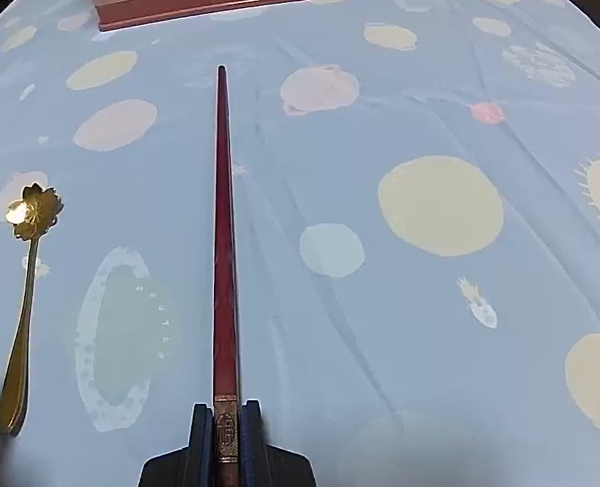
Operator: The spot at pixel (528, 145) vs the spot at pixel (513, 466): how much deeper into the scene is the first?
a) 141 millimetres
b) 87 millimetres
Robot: b
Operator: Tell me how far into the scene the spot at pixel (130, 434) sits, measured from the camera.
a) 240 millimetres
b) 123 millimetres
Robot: b
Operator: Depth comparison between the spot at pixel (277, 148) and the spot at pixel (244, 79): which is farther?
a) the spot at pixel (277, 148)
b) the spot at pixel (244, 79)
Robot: b
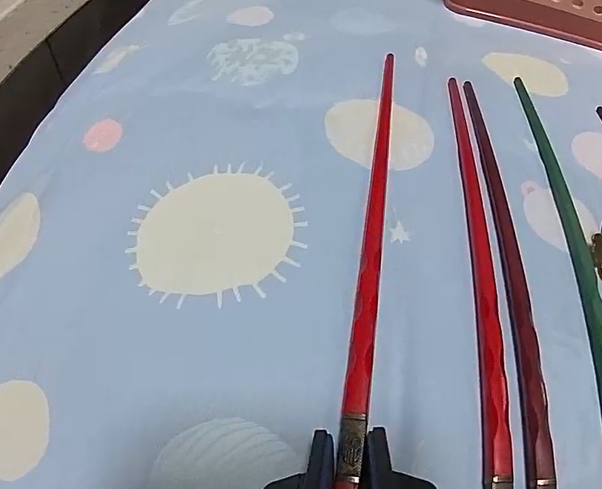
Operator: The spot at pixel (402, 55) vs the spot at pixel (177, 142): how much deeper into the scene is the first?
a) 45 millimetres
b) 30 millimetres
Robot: a
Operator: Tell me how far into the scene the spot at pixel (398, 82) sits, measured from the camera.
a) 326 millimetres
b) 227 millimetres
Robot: b
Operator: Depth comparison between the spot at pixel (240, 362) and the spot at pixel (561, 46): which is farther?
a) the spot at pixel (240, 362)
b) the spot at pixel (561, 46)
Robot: b
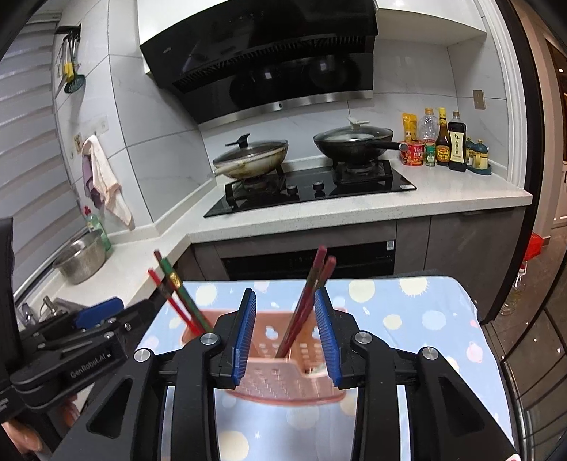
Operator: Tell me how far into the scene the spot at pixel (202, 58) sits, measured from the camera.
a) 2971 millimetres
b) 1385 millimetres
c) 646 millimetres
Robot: c
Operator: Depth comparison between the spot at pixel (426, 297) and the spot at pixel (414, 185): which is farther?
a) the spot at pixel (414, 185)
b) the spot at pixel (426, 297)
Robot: a
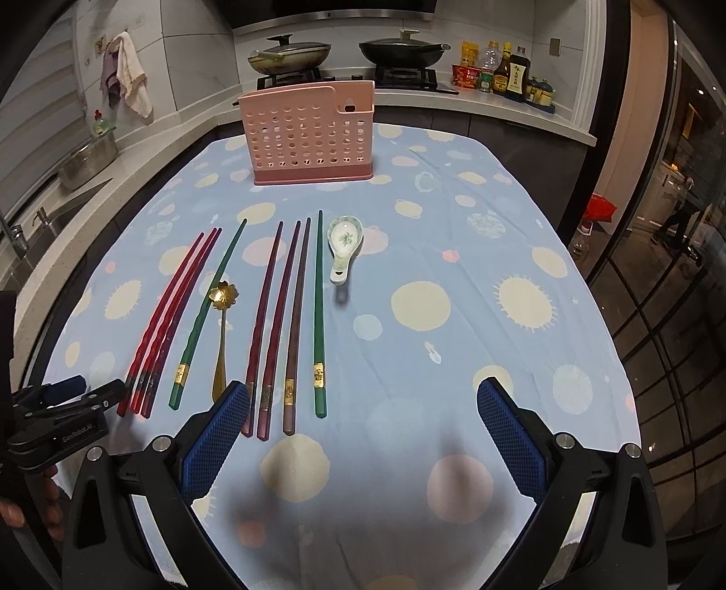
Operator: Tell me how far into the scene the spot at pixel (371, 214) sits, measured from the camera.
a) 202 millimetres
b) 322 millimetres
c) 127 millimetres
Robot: b
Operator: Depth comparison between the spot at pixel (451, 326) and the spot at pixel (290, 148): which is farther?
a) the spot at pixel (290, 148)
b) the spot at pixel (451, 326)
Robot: a
